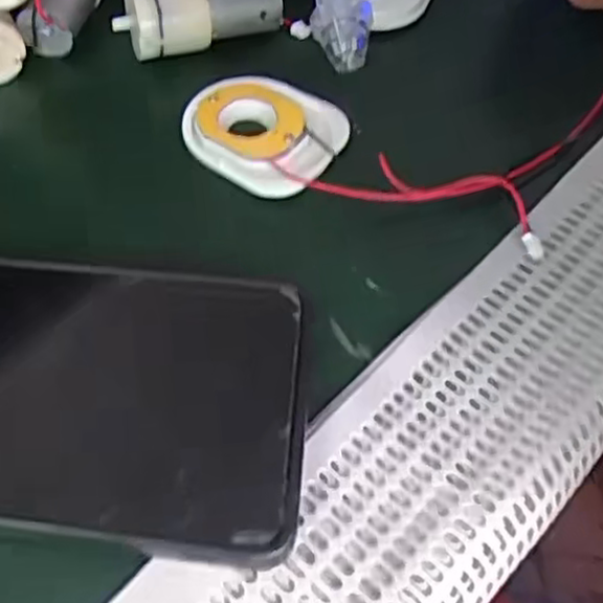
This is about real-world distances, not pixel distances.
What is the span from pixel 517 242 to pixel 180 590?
0.145 m

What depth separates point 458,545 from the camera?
0.641 ft

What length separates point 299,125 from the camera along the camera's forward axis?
0.272 m

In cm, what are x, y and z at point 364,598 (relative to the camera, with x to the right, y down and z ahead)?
(1.3, 6.8, 18.7)

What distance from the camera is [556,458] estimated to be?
21.1cm

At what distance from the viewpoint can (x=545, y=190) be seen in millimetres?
261

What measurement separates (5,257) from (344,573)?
13.0cm

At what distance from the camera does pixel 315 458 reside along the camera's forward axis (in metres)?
0.206

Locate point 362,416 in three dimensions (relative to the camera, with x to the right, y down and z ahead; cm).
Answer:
(1.5, 3.0, 21.4)

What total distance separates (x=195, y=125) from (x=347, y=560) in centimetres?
15.7

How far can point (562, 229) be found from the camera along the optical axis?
25.5cm

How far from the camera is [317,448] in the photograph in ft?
0.681

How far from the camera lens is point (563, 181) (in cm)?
26.3

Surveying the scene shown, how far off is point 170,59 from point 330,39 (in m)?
0.065

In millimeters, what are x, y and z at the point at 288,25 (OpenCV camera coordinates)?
(-6, -116, 305)

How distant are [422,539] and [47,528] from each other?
0.296 feet

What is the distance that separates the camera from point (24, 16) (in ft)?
0.906
